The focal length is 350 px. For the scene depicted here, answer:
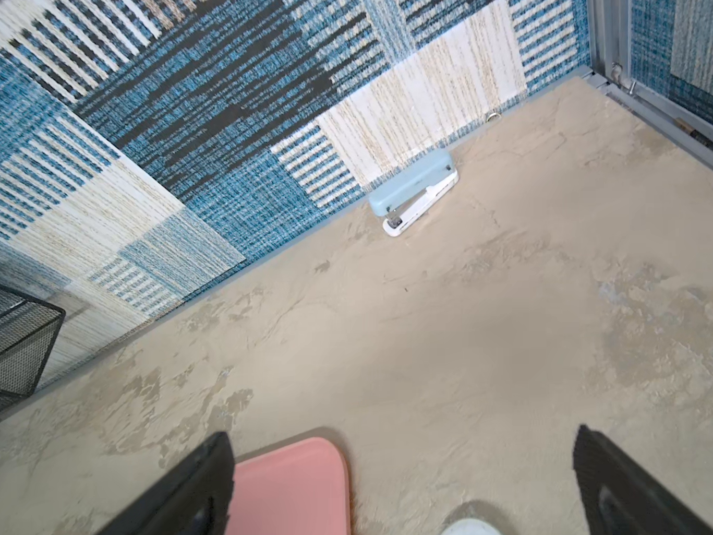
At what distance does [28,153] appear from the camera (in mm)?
454

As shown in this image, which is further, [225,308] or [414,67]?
[225,308]

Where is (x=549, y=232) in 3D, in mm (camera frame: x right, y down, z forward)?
(181, -31, 304)

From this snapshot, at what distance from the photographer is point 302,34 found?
38.9cm

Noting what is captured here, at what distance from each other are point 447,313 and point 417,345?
4.0 cm

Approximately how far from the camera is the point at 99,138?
1.474ft

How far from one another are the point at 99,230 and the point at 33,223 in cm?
6.9

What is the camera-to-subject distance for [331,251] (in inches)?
18.43

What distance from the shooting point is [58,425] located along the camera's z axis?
1.949 feet

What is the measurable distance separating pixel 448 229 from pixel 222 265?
382 mm

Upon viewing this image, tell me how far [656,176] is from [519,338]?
0.598 ft

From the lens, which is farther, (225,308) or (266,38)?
(225,308)

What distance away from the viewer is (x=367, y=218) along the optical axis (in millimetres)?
463

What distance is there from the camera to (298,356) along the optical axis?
400 millimetres

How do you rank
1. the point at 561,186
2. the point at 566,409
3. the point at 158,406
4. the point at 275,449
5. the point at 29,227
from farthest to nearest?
1. the point at 29,227
2. the point at 158,406
3. the point at 275,449
4. the point at 561,186
5. the point at 566,409

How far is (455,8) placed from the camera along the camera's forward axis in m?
0.375

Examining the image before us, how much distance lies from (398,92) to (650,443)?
410mm

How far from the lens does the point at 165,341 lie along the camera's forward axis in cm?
56.5

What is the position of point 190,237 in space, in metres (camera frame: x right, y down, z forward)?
(-0.238, -0.042, 0.556)

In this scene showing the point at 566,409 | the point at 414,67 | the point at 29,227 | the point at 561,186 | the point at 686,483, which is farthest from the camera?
the point at 29,227

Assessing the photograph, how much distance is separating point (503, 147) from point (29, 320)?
693mm

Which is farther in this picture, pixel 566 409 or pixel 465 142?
pixel 465 142

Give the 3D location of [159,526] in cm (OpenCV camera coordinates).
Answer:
(-3.7, 4.7, 7.6)
